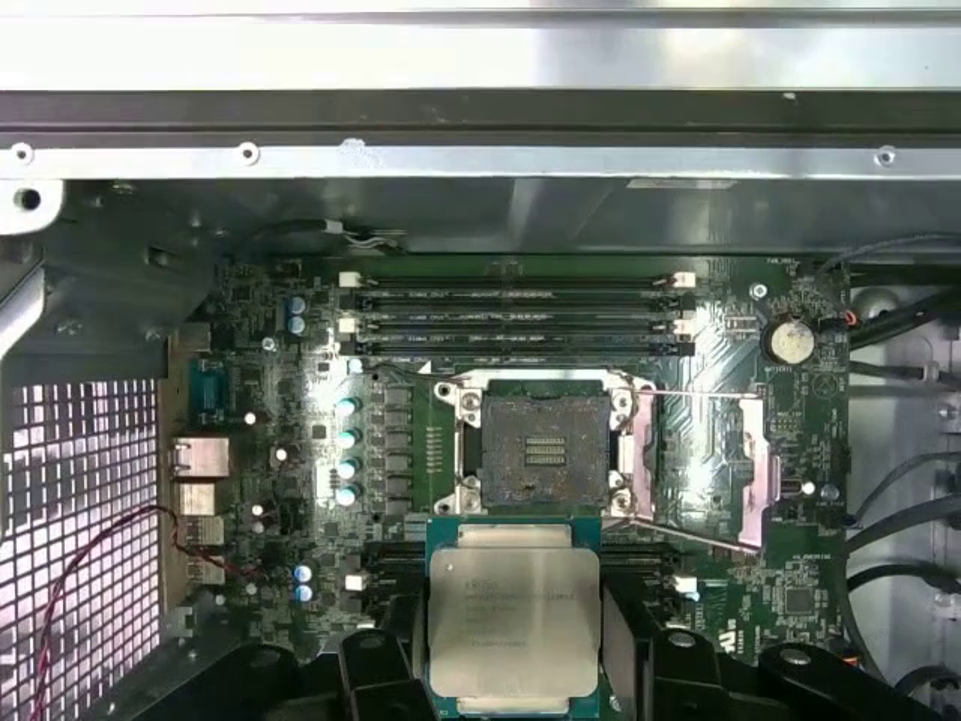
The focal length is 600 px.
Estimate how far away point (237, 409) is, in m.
0.281
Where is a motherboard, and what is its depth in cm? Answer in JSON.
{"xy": [649, 398], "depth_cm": 27.3}
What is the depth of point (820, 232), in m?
0.230
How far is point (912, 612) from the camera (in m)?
0.294
